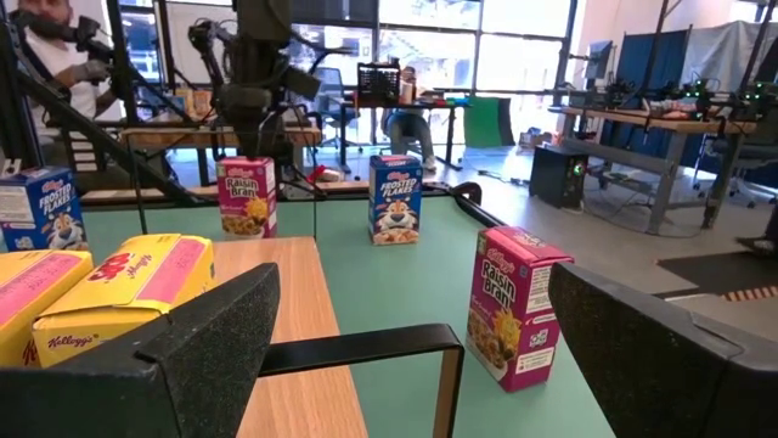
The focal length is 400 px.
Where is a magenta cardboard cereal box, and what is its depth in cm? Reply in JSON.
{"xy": [244, 175], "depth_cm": 59.0}
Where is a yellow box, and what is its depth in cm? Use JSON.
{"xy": [154, 274], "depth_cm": 15.5}
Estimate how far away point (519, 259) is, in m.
0.30
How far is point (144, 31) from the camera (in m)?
3.20
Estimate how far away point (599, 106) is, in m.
3.65
